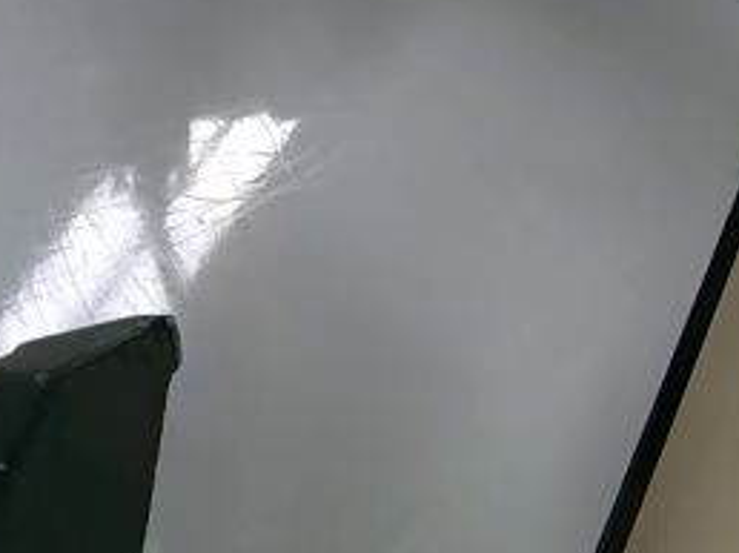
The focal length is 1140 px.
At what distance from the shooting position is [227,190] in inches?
7.05

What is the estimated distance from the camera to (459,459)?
6.93 inches

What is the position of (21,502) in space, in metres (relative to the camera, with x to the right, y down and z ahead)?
(-0.021, 0.014, 0.071)

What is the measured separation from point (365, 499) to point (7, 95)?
0.080m

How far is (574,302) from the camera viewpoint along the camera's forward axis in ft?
0.634

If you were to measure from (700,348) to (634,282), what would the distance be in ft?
0.056

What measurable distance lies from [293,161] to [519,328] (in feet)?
0.152

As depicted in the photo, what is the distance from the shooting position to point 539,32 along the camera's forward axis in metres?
0.211

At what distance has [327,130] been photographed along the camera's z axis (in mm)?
189

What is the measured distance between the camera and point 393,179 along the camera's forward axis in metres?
0.190

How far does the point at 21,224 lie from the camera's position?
167mm

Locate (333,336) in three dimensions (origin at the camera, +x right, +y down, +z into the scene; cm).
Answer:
(-0.5, 0.9, 17.6)

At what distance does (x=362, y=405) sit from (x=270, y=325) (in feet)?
0.061

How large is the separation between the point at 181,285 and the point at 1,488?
103 mm

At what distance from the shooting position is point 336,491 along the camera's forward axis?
168 millimetres

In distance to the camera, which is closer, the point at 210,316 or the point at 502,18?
the point at 210,316

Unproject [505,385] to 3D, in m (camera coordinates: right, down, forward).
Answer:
(0.022, 0.018, 0.183)

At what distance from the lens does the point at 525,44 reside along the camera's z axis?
209 millimetres

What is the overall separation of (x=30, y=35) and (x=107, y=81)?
13mm
